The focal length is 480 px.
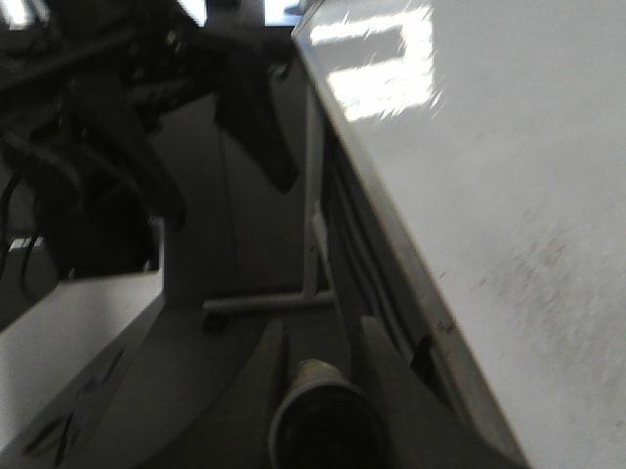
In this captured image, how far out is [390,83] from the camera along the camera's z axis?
1.708ft

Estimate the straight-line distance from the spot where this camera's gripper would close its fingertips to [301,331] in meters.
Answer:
1.235

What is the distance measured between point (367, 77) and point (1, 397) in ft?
1.564

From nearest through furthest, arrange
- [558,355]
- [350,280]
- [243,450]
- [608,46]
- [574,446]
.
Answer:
[243,450] → [574,446] → [558,355] → [608,46] → [350,280]

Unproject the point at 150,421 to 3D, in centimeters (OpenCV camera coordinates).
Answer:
(-39.9, 47.2, 115.5)

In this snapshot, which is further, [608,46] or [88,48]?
[608,46]

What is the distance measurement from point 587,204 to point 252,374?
27.2cm

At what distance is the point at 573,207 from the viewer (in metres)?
0.297

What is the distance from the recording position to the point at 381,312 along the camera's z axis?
0.577m

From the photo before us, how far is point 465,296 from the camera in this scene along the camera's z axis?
32.7cm

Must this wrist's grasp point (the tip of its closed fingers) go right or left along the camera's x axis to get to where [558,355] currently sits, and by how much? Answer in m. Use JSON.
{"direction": "right", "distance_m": 0.132}

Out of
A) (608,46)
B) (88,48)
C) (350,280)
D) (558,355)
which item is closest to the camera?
(88,48)

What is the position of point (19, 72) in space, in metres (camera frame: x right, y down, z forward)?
(-0.123, -0.063, 0.200)

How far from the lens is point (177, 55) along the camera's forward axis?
0.773ft

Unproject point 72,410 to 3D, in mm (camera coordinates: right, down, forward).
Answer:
(-216, 165, 428)

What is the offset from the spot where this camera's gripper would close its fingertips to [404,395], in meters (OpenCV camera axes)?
(0.014, -0.004, -0.038)

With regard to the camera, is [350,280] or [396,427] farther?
[350,280]

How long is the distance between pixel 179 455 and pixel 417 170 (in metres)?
0.383

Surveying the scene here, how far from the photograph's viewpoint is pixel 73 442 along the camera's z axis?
1.477 feet

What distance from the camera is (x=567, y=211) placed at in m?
0.299

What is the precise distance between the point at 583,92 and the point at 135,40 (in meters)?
0.285

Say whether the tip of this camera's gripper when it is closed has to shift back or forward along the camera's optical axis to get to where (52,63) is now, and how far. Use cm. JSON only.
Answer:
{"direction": "forward", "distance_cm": 8.4}

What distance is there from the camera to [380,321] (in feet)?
1.919

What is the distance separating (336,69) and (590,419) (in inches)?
19.98

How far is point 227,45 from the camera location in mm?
241

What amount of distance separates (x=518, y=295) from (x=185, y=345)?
3.788 feet

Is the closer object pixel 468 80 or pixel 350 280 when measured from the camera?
pixel 468 80
